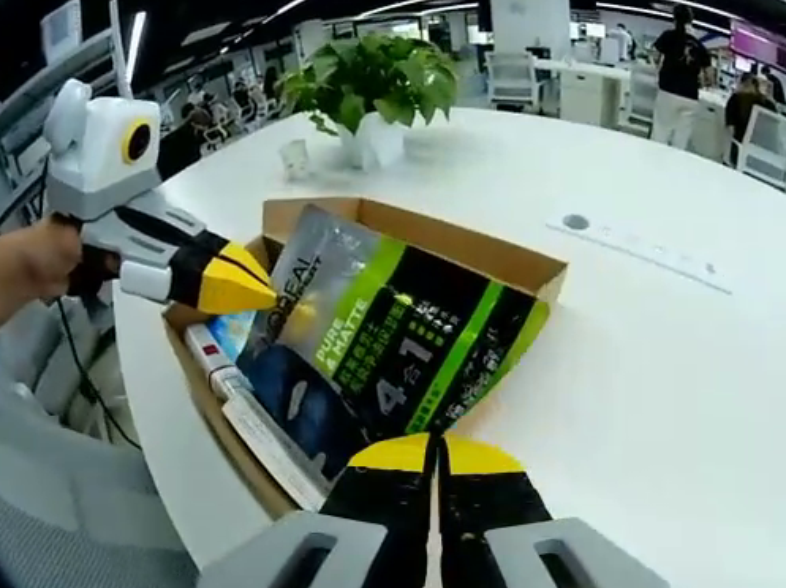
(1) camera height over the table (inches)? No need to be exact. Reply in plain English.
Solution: It's 10 inches up.
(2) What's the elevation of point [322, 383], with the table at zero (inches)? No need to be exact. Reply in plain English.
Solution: It's 5 inches up.
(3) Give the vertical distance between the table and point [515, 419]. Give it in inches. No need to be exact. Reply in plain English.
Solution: Its height is 0 inches.
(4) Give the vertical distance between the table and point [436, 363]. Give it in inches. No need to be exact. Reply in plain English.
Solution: It's 6 inches up.
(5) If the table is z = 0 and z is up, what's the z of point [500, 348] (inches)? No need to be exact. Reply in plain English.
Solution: Its height is 6 inches.
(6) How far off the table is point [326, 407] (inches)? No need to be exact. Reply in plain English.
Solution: It's 5 inches up.
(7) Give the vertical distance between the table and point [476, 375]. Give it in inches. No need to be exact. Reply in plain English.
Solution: Its height is 6 inches.
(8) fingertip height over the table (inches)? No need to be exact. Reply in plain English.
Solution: The tips are 5 inches up.
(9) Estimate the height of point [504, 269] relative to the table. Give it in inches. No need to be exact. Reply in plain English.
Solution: Its height is 1 inch.
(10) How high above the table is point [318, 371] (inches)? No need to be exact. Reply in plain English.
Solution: It's 5 inches up.
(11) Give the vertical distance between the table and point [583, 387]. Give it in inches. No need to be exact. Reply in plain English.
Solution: It's 0 inches up.
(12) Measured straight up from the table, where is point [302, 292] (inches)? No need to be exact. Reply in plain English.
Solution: It's 6 inches up.
